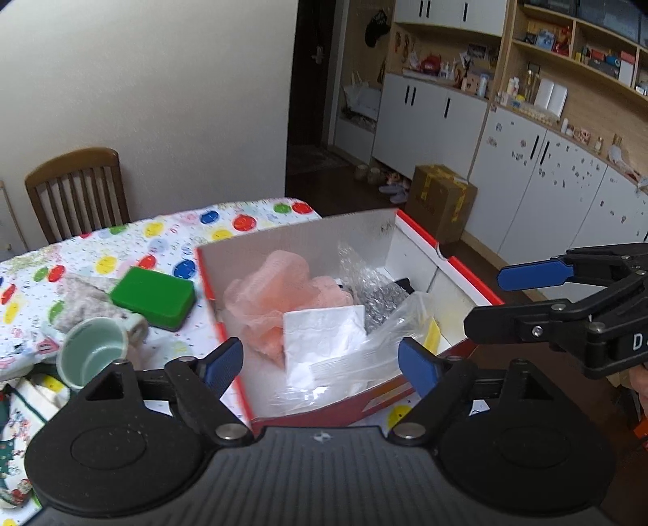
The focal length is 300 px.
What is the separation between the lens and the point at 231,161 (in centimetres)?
117.0

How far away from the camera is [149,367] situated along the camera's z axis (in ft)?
0.962

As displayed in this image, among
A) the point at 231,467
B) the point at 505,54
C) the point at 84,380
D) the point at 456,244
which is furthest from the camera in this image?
the point at 456,244

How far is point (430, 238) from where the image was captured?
35.8 cm

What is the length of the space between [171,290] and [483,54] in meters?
2.367

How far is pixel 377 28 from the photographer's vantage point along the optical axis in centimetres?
214.1

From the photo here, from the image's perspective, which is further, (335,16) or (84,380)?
(335,16)

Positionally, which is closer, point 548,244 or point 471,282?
point 471,282

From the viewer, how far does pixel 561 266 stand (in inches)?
6.05

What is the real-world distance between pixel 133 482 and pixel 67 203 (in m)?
1.283

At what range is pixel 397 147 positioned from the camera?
7.140 ft

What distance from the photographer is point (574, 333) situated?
0.086 m

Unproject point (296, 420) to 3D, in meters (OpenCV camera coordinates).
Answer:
(-0.016, 0.103, 0.187)

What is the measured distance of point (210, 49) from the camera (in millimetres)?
829

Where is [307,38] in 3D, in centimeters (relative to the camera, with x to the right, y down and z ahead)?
(-12.6, -212.5, 220.3)

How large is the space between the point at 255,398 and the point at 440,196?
164.6cm

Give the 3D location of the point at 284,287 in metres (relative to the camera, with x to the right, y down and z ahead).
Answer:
(-0.033, 0.017, 0.281)

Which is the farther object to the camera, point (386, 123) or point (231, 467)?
point (386, 123)

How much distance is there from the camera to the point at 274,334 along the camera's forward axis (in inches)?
10.93

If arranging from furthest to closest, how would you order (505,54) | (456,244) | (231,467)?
(456,244) → (505,54) → (231,467)

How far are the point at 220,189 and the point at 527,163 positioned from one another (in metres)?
1.599

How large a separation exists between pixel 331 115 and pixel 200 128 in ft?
6.773

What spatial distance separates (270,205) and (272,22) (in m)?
0.868
